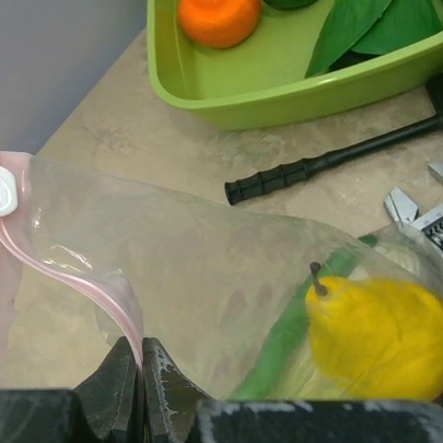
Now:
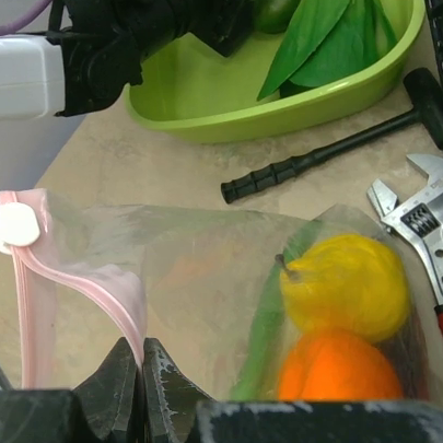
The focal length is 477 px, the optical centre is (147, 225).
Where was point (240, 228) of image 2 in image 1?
[246, 225]
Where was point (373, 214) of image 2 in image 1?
[391, 224]
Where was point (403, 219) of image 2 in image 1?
[423, 231]
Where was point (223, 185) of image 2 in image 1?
[227, 185]
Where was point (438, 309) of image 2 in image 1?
out of view
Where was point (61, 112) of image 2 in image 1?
moved
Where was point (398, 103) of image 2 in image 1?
[419, 109]
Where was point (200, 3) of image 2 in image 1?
moved
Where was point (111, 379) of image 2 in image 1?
on the gripper
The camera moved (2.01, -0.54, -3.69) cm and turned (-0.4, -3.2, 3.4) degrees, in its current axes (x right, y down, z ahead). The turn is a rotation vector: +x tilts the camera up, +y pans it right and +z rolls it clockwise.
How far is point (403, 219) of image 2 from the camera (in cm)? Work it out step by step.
Same point in image 1: (423, 231)
Lens distortion: small
Corrected for the turn = (423, 231) rotated by (0.4, 3.2, -3.4) degrees = (460, 210)
Disparity in x = 460 − 403 = 57 px
Pixels from centre = 460 − 147 = 313 px
Depth = (focal length × move right − pixels from centre × move ahead) / disparity = (477 × 2.01 − 313 × (-3.69)) / 57 = (958.77 − (-1154.97)) / 57 = 2113.74 / 57 = 37.1 cm
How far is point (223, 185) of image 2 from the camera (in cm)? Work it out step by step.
Same point in image 1: (227, 185)
Lens distortion: small
Corrected for the turn = (227, 185) rotated by (0.4, 3.2, -3.4) degrees = (252, 176)
Disparity in x = 252 − 223 = 29 px
Pixels from centre = 252 − 147 = 105 px
Depth = (focal length × move right − pixels from centre × move ahead) / disparity = (477 × 2.01 − 105 × (-3.69)) / 29 = (958.77 − (-387.45)) / 29 = 1346.22 / 29 = 46.4 cm
